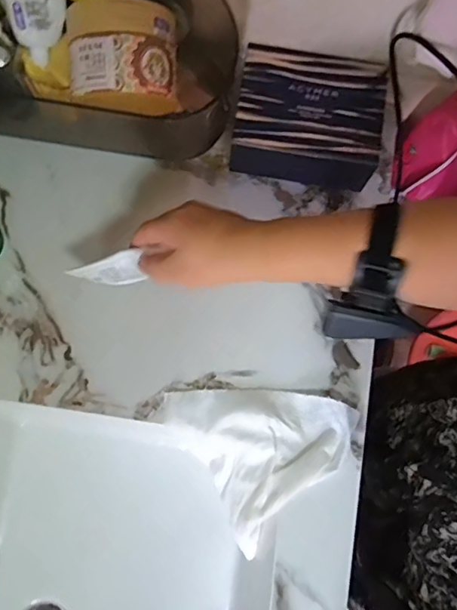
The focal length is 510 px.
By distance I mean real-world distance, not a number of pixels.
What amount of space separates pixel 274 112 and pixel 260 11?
3.65 inches

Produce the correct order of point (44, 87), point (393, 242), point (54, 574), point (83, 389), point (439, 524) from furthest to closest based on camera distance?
1. point (54, 574)
2. point (83, 389)
3. point (44, 87)
4. point (439, 524)
5. point (393, 242)

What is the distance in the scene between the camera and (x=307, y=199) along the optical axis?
0.56m

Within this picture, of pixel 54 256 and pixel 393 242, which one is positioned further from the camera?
pixel 54 256

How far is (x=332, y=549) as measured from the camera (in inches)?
19.43

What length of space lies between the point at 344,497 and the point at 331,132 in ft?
1.19

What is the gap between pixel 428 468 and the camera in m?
0.45

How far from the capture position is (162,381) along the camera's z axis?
518 mm

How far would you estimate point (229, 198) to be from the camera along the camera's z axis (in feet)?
1.85

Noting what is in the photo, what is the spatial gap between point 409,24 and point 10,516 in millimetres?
661

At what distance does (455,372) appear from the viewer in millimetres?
566

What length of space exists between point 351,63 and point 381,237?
25.0 centimetres

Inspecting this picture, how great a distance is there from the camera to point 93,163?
1.831 ft

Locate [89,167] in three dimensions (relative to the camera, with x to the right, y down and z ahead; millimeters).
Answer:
(-153, -152, 558)

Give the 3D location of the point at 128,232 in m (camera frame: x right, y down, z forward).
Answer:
(-0.109, -0.078, 0.551)

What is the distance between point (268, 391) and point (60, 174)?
326 millimetres

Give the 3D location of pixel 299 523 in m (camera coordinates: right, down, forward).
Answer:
(0.070, 0.214, 0.500)

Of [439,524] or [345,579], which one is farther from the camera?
[345,579]

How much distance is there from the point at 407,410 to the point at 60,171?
1.504 feet

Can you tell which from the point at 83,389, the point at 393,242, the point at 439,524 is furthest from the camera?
the point at 83,389

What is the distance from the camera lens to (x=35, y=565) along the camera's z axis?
590mm

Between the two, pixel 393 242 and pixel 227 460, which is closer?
pixel 393 242

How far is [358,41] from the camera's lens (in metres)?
0.51
